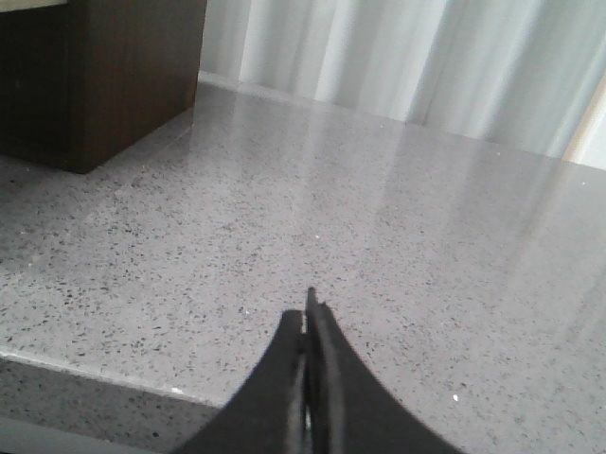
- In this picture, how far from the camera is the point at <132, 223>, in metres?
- 0.301 metres
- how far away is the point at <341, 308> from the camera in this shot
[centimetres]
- 27.1 centimetres
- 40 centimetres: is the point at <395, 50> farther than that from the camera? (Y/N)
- Y
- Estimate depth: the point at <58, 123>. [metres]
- 0.327 metres
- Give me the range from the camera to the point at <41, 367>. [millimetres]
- 193 millimetres
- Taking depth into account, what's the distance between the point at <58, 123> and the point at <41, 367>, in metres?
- 0.195 metres
